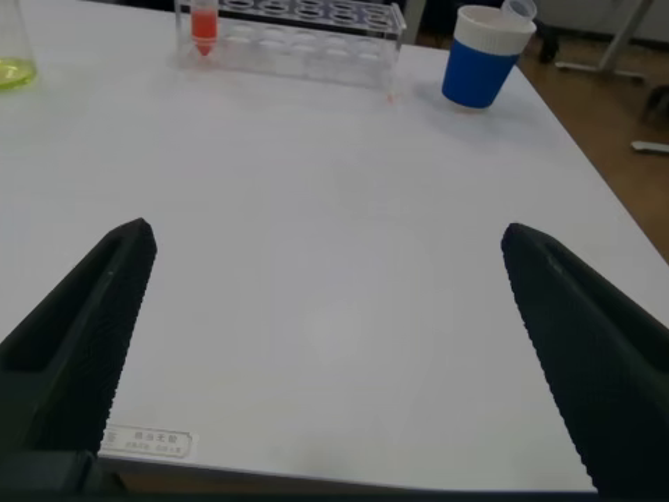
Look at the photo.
the point at <68, 112> distance from viewpoint (cm): 39.3
farthest of the point at <445, 278> and the point at <230, 342>: point at <445, 278>
the point at <526, 470> distance from viewpoint (cm): 23.5
the point at <230, 359> → the point at <445, 278> length (cm): 16.0
the point at <606, 108> distance from viewpoint (cm): 253.7
Euclidean the point at <526, 470>–the point at <68, 112> (cm): 44.3
range to the point at <314, 374> (cm): 25.0
